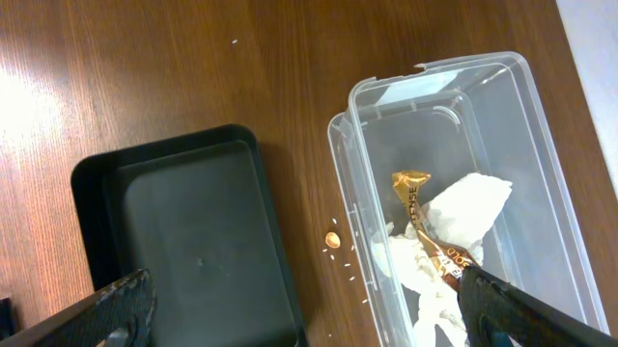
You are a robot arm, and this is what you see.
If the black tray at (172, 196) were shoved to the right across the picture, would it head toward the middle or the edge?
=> The middle.
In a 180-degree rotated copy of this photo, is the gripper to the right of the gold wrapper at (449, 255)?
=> Yes.
